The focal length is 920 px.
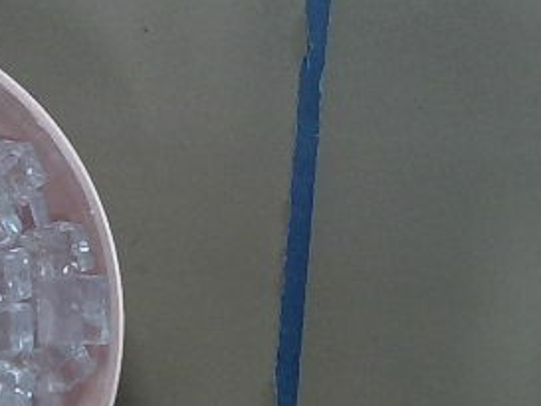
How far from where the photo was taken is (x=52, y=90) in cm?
38.7

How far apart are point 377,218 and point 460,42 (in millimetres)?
82

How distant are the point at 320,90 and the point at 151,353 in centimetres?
13.0

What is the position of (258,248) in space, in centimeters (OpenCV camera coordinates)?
(-0.5, 1.9, 37.9)

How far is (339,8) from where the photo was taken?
38.8cm

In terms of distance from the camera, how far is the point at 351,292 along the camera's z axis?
1.237 feet

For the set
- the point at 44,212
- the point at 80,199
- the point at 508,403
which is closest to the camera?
the point at 80,199

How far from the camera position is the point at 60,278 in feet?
1.081

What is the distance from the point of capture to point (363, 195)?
0.381m

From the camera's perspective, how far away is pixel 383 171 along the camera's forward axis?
381 millimetres

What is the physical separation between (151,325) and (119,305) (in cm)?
9.0

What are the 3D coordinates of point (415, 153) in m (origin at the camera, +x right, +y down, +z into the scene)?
(0.060, -0.020, 0.382)

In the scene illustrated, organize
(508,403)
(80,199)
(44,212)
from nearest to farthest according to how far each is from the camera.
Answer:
(80,199)
(44,212)
(508,403)

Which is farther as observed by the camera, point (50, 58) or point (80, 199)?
point (50, 58)

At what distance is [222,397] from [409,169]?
0.122m

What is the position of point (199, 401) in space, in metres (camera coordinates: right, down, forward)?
(-0.029, 0.082, 0.374)

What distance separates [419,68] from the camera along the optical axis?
0.385 metres

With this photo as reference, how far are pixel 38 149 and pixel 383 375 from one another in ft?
0.539

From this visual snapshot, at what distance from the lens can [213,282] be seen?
378 mm

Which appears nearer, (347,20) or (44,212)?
(44,212)

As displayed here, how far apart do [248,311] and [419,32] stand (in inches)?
5.37

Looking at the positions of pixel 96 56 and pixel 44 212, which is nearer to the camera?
pixel 44 212

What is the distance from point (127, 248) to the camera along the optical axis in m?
0.380
